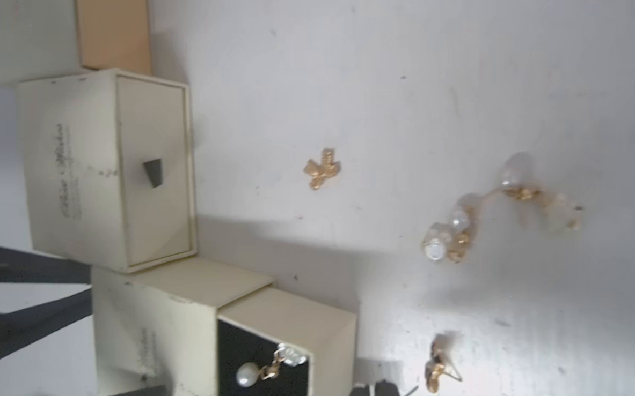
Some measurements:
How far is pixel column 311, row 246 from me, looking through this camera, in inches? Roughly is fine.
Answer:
It's roughly 6 in from the lens.
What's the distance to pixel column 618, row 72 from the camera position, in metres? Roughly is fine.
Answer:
0.10 m, roughly.
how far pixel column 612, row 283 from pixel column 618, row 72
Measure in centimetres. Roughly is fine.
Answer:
Roughly 6 cm in a straight line.
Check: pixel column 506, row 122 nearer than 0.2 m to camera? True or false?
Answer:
True
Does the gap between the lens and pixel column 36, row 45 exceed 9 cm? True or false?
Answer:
True
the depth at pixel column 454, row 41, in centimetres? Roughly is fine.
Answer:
It's roughly 12 cm from the lens.
